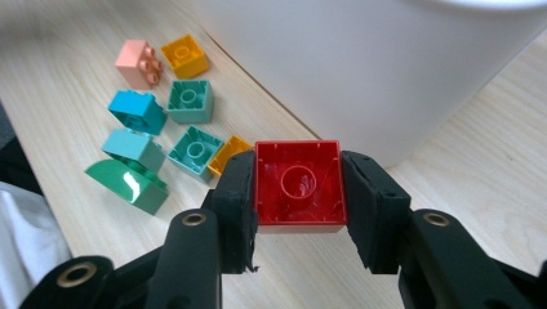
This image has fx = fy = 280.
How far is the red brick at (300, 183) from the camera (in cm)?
9.4
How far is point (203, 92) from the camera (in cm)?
24.6
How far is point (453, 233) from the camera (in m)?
0.06
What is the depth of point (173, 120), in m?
0.24
